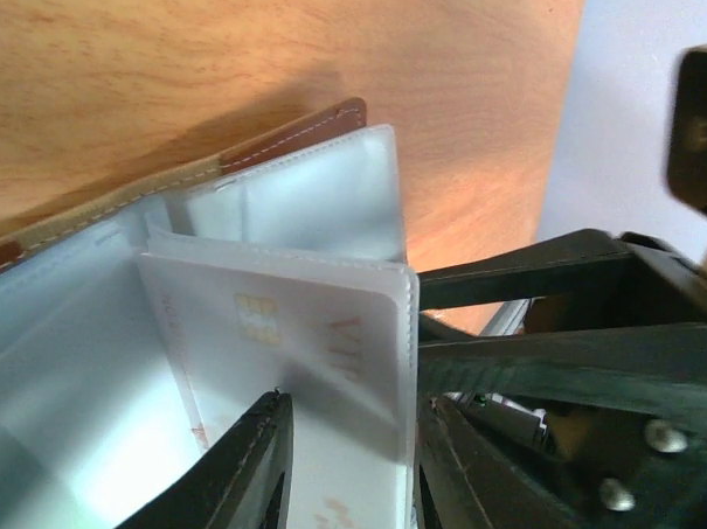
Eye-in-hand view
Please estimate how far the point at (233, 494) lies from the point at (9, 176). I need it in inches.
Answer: Around 2.5 inches.
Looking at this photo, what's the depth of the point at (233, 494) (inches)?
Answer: Around 2.4 inches.
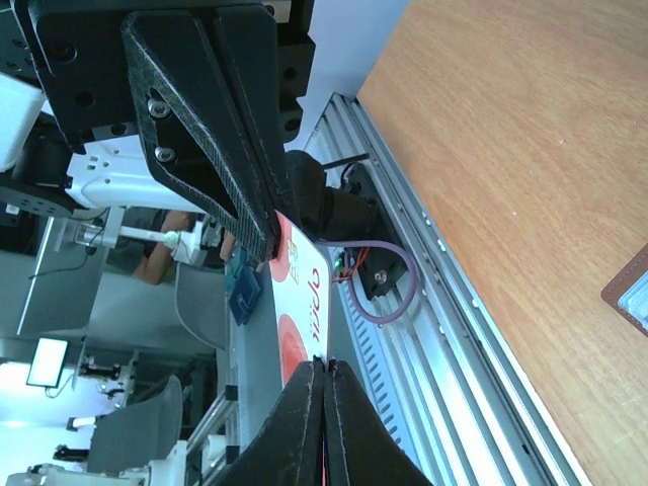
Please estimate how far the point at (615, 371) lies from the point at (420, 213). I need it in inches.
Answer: Around 9.1 inches.
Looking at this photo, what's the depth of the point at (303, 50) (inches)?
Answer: Around 6.6 inches.
